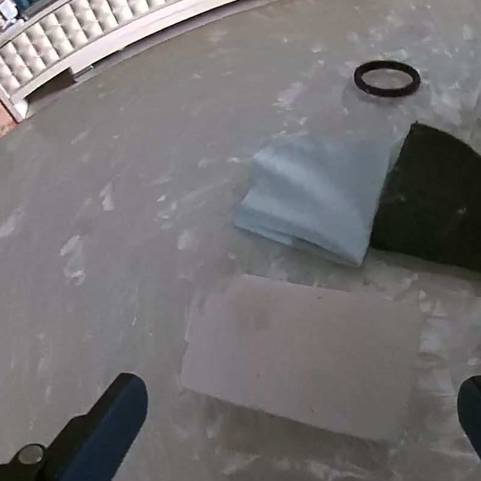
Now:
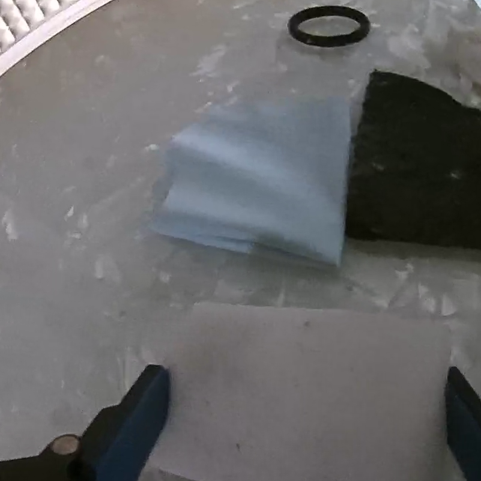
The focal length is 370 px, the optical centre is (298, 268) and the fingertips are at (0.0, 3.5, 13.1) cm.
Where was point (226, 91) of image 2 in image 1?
[298, 123]
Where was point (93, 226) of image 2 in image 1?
[181, 211]
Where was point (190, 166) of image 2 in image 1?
[265, 180]
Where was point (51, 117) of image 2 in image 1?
[149, 116]
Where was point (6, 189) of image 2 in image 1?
[106, 169]
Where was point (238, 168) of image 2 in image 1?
[300, 186]
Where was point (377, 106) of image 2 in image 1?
[411, 152]
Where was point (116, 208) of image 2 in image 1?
[201, 200]
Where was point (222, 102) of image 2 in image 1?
[294, 132]
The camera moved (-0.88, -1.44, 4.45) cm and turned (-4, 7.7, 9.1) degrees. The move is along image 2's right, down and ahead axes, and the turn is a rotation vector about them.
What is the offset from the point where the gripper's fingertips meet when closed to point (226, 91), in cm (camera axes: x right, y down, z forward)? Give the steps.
Match in image 1: (298, 123)
Lens distortion: too large to triangulate
Estimated depth ≈ 16.5 cm
Right of the camera ≈ -3.6 cm
Down from the camera ≈ -8.7 cm
From the fingertips = (right, down, depth) - fingertips = (-3.6, -8.7, 16.5) - (0.0, 3.5, 13.1) = (-3.6, -12.2, 3.4) cm
Between the fingers? no
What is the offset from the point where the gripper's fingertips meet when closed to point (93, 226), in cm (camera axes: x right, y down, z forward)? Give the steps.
Match in image 1: (181, 211)
Lens distortion: too large to triangulate
Estimated depth ≈ 14.2 cm
Right of the camera ≈ -8.9 cm
Down from the camera ≈ -1.8 cm
From the fingertips = (right, down, depth) - fingertips = (-8.9, -1.8, 14.2) - (0.0, 3.5, 13.1) = (-8.9, -5.3, 1.1) cm
Between the fingers? no
